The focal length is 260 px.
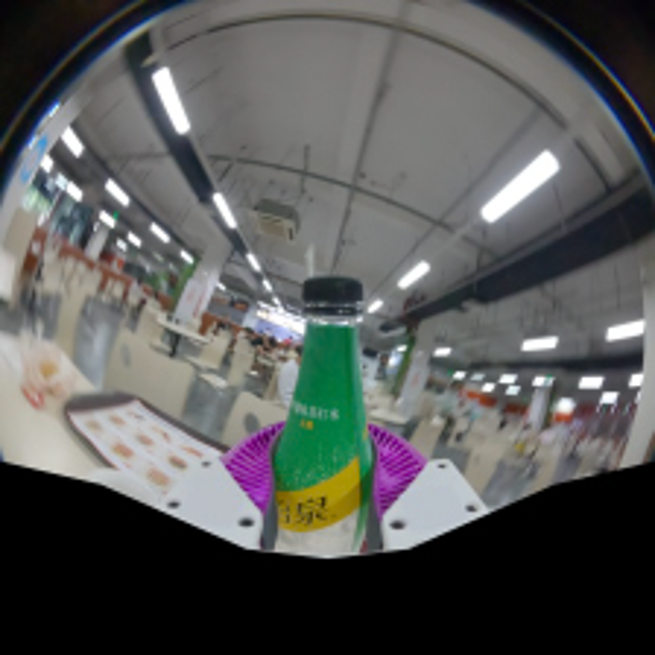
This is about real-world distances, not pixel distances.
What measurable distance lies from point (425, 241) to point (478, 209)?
1327mm

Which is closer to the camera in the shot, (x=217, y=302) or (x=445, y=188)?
(x=445, y=188)

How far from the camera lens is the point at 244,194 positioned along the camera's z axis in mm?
4614

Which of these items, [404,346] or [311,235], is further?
[404,346]

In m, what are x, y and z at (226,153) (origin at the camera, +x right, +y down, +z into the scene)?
(-1.826, -3.076, 3.488)

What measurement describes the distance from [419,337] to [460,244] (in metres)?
3.47

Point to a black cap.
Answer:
[331,290]

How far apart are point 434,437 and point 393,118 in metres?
3.27

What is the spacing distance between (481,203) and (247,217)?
475.8 cm

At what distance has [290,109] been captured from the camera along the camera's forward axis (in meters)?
2.40

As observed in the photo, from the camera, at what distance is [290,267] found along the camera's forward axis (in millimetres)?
7125

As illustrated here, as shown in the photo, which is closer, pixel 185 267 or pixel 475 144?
pixel 475 144

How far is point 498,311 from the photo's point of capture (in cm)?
495.8

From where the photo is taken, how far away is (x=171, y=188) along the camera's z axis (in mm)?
4576

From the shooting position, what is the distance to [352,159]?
288.1 cm

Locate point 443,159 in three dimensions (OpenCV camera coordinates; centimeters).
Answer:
(138.4, -202.7, 236.9)

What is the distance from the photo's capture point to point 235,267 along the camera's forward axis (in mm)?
7668

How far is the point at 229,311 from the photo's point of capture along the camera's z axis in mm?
7361
